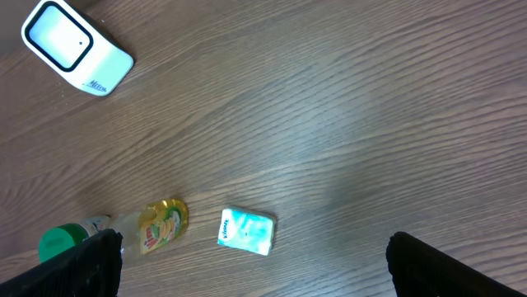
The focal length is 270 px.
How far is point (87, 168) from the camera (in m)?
0.462
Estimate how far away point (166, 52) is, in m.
0.433
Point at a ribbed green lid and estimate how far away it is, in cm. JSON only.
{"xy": [64, 236], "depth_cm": 36.7}
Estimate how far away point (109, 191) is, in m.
0.451
